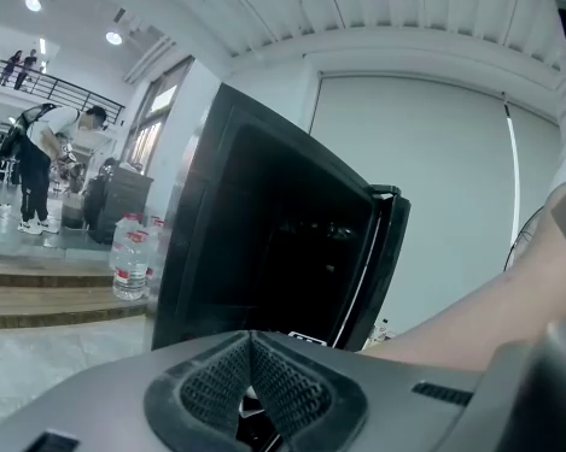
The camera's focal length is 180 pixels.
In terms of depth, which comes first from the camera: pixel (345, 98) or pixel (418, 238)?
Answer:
pixel (418, 238)
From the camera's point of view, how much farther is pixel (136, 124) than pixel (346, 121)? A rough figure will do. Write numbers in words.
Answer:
two hundred sixty-three centimetres
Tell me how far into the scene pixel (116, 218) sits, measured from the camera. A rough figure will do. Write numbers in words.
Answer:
one hundred fifty-nine centimetres
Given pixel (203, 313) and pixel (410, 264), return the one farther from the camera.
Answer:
pixel (410, 264)
